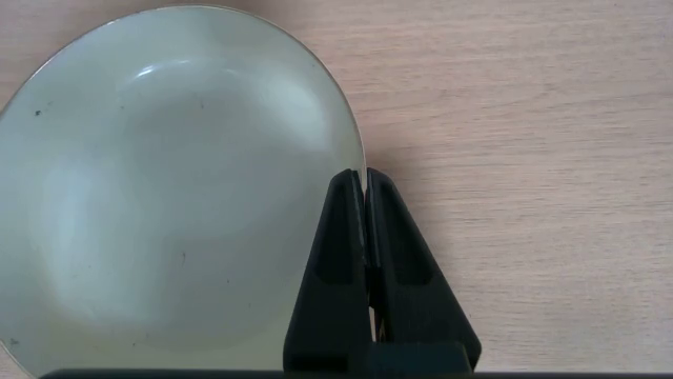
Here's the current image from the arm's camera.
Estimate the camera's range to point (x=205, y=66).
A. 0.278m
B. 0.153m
B
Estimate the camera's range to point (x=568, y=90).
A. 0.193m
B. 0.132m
B
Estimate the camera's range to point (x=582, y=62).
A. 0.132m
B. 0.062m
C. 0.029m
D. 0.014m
A
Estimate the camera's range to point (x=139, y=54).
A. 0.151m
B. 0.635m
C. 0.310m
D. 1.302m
A
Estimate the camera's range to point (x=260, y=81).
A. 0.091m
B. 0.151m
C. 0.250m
B
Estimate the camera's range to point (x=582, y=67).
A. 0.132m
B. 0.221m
A
